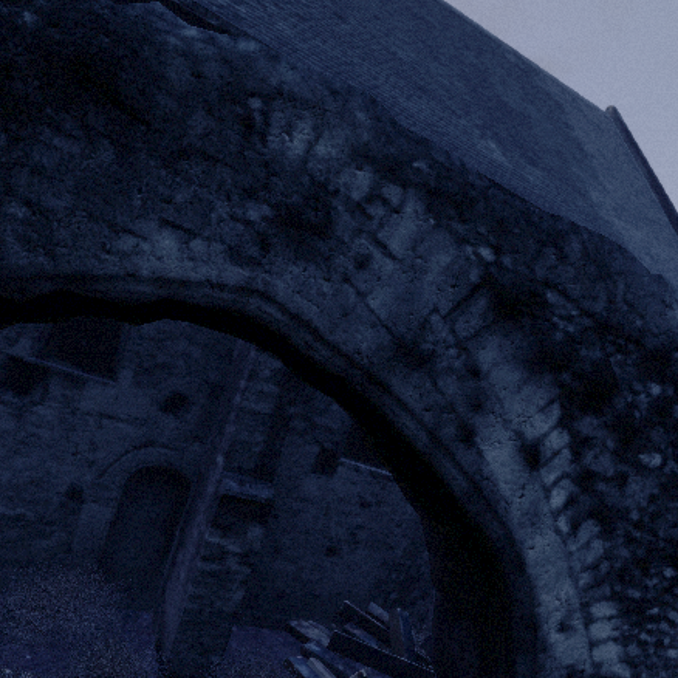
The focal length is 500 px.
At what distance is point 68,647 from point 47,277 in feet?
15.6

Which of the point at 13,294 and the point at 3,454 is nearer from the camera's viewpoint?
the point at 13,294

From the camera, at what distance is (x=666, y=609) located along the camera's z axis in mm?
3202

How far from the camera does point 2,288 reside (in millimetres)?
2003

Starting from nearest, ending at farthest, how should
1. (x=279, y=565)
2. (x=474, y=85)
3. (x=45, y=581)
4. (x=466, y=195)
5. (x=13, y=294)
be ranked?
(x=13, y=294) → (x=466, y=195) → (x=45, y=581) → (x=279, y=565) → (x=474, y=85)

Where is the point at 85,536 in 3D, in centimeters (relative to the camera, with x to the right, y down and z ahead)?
(-321, 250, 574)

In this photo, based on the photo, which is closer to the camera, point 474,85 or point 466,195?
point 466,195

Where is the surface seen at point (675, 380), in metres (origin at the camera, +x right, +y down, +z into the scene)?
(2.01, 0.27, 3.20)

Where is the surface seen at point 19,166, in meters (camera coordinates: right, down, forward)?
(-1.32, -0.70, 2.01)

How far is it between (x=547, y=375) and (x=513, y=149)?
7946 millimetres

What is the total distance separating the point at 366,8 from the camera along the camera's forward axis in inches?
389

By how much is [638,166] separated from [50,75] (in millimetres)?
14920

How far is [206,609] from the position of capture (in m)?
4.93

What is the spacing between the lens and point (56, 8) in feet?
6.84

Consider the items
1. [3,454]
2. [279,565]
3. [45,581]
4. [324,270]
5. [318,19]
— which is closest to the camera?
[324,270]

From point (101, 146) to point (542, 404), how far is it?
2573 mm

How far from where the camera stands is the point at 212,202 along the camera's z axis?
89.7 inches

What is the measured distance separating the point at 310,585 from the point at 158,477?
2835mm

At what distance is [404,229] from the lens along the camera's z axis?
8.52ft

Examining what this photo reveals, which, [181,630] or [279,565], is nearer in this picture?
[181,630]

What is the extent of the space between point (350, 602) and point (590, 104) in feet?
47.0

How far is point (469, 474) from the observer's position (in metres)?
2.71

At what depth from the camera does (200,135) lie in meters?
2.26
